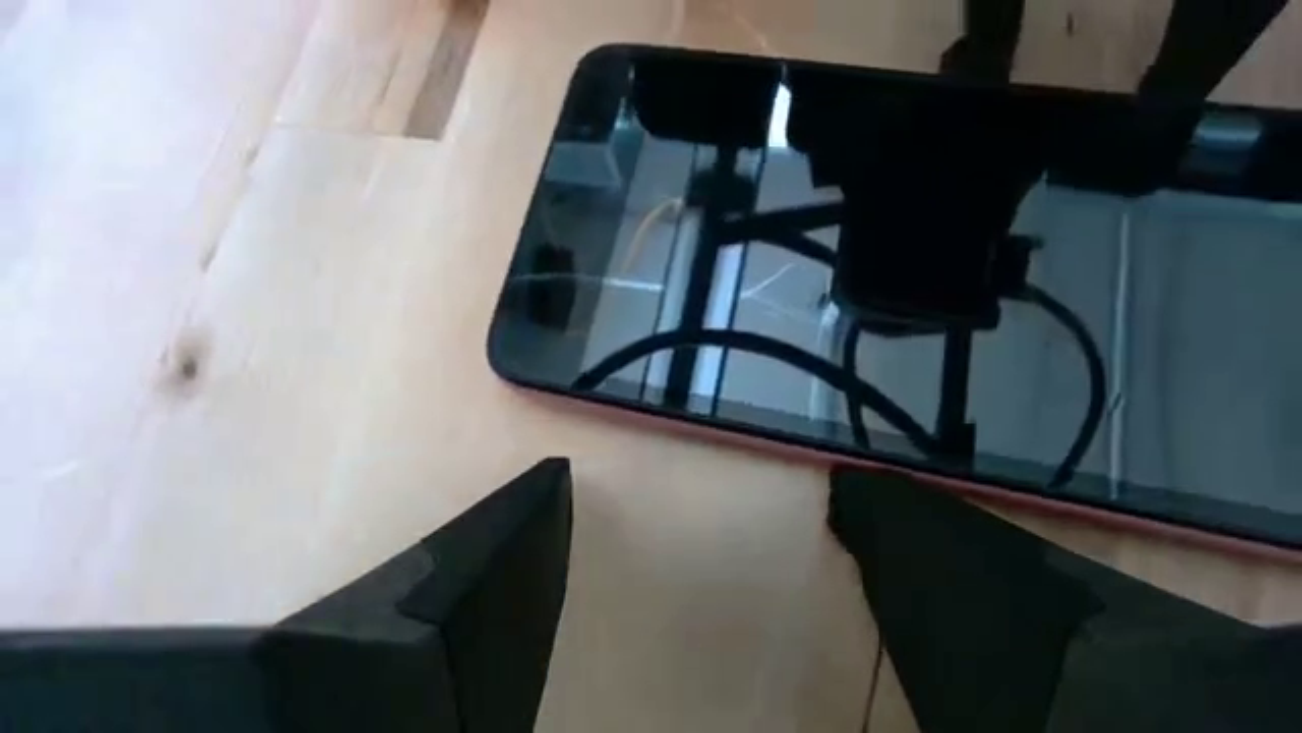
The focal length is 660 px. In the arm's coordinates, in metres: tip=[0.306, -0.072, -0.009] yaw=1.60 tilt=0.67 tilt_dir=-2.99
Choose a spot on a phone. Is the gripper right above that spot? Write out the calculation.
Phone: at (918, 265)
Where the gripper would land: (718, 491)
Gap right in the picture ≈ 0.036 m
Gap up in the picture ≈ 0.037 m
Picture right, in the arm's axes = (cos(yaw), sin(yaw)) = (cos(1.60), sin(1.60)) = (-0.029, 1.000)
Picture up, in the arm's axes = (-sin(yaw), cos(yaw)) = (-1.000, -0.029)
Move = gap right × picture right + gap up × picture up = 0.036 × (-0.029, 1.000) + 0.037 × (-1.000, -0.029) = (-0.038, 0.035) m
Goal = tip + move = (0.306, -0.072) + (-0.038, 0.035) = (0.268, -0.037) m
Distance to move = √((-0.038)² + 0.035²) = 0.052 m
Lined up (within 0.02 m)? 0.052 ≥ 0.02, so no
